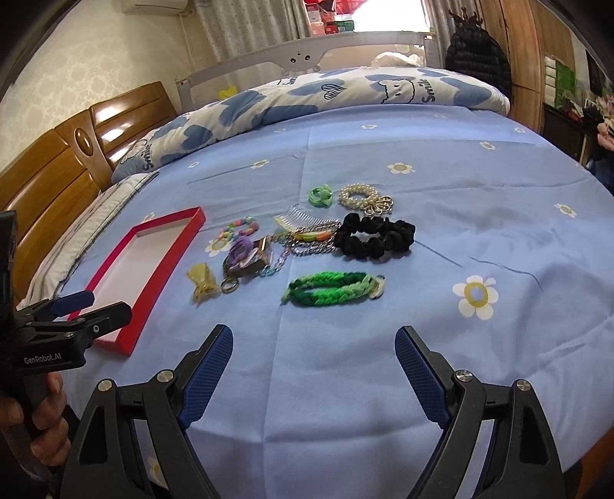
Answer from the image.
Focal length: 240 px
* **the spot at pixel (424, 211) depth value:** 0.28 meters
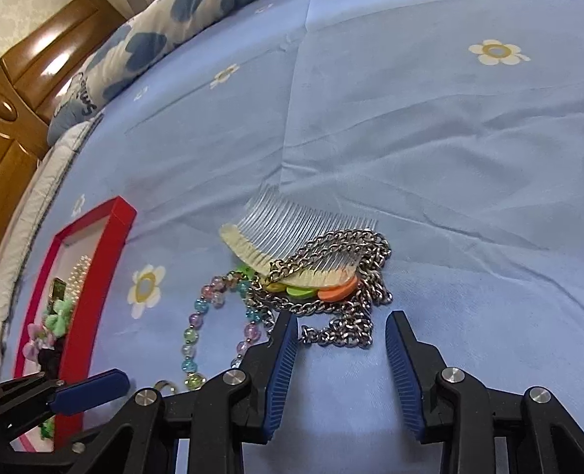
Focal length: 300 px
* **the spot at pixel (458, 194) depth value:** 0.13 meters
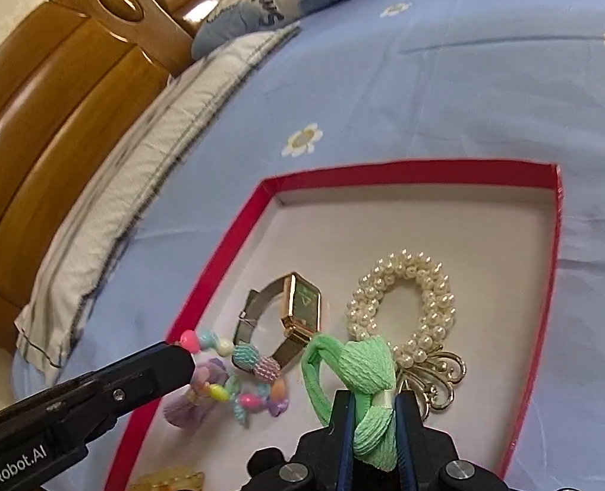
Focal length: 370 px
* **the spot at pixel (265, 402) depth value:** 0.18 meters
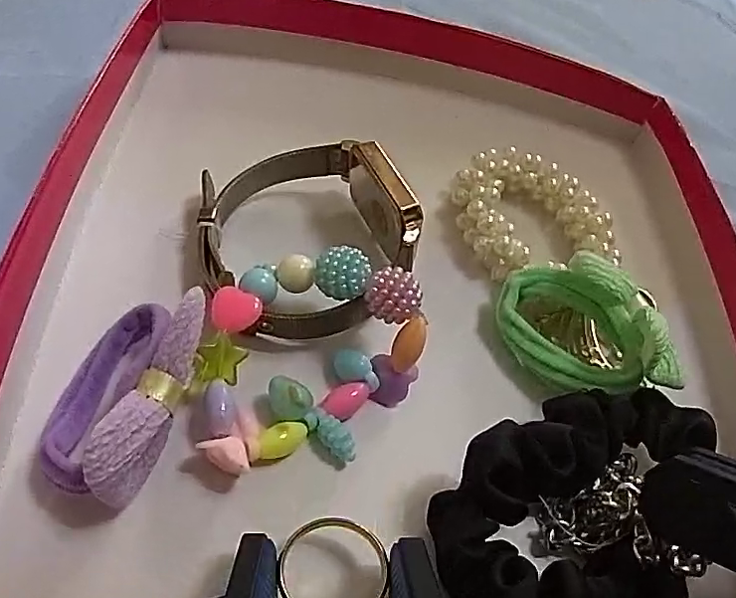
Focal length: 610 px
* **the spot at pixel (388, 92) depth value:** 0.22 meters
